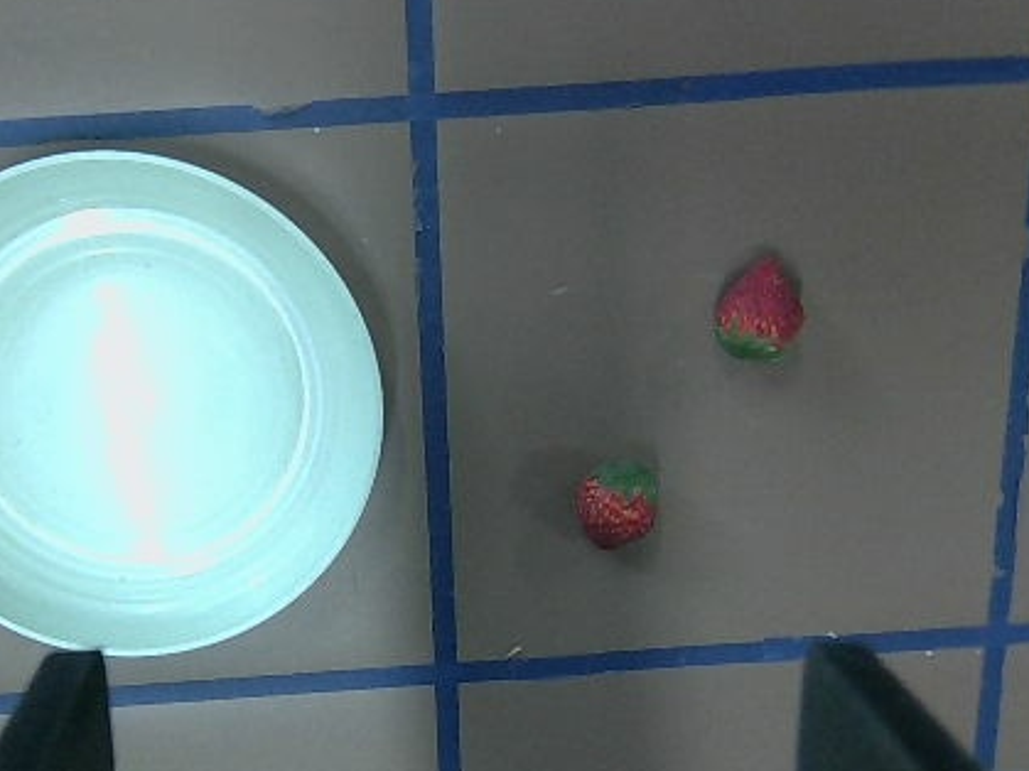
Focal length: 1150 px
Please state which is smaller in reality, the plate at (119, 396) or the small red strawberry at (615, 499).
Answer: small red strawberry
In this image, would the small red strawberry at (615, 499) be right or left of the plate at (119, 396)?
Answer: right
